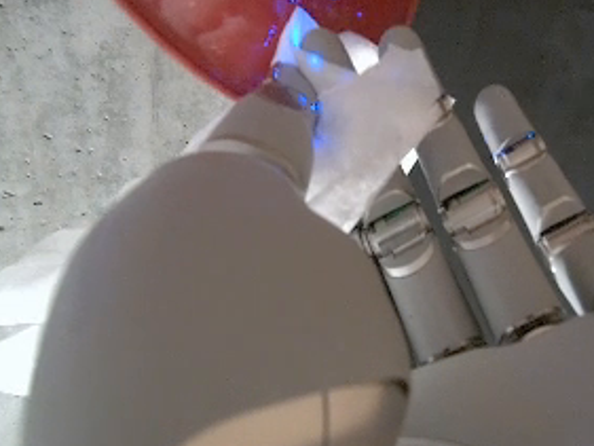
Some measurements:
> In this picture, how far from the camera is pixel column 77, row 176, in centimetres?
76.1 cm.
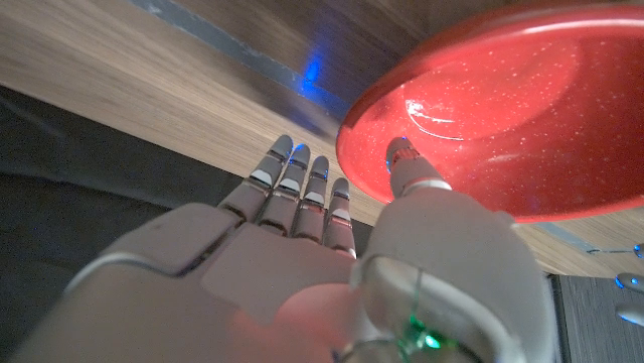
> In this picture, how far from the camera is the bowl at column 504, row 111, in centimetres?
14.5 cm.
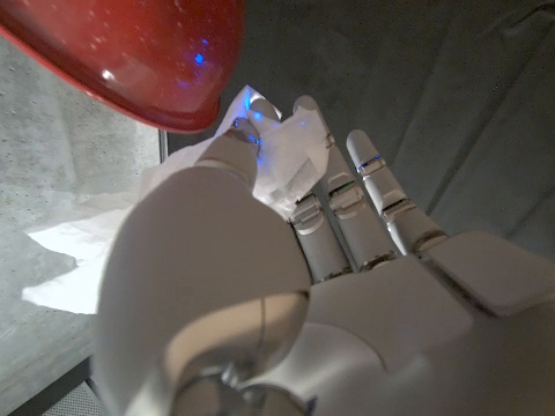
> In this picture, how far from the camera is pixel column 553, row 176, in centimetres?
30.6 cm.
